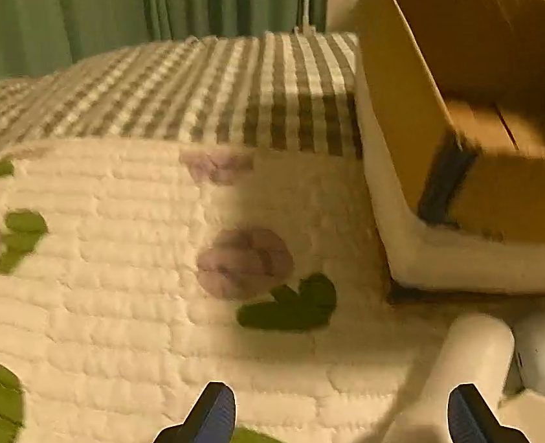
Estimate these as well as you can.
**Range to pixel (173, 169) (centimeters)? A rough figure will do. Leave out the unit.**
24

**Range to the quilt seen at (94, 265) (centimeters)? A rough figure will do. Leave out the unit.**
19

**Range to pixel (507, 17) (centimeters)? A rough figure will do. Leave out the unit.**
22

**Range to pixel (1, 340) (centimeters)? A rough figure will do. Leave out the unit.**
15

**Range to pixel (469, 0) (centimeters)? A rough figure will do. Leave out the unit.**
22

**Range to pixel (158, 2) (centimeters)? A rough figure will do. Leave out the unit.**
176

